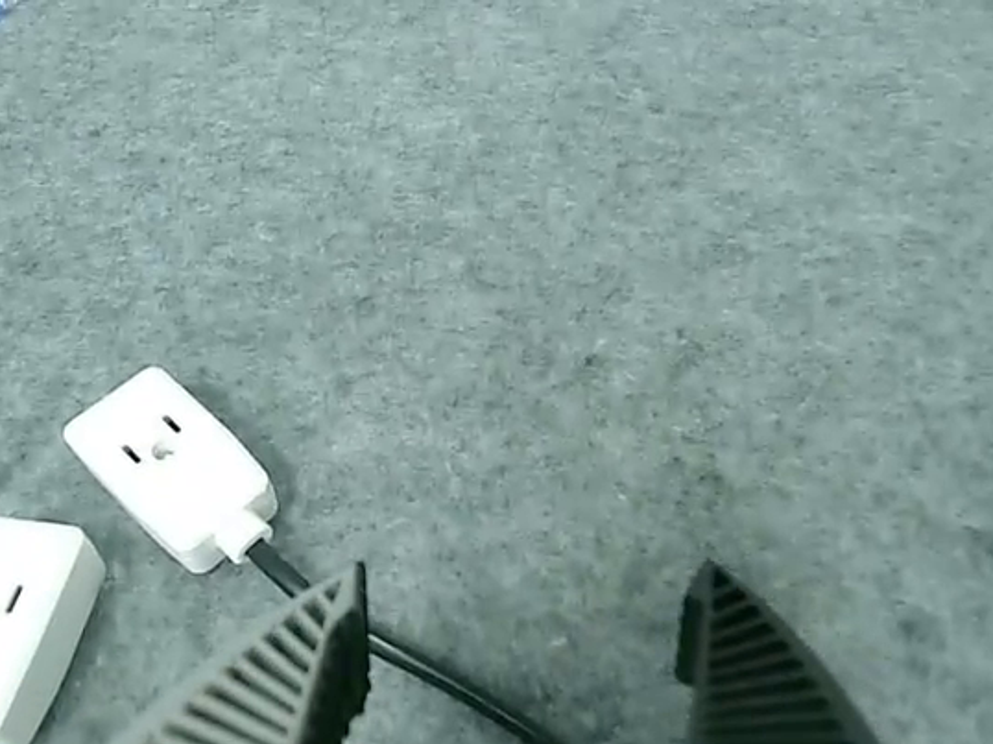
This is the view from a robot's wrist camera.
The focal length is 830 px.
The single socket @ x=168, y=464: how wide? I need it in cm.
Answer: 3.0 cm
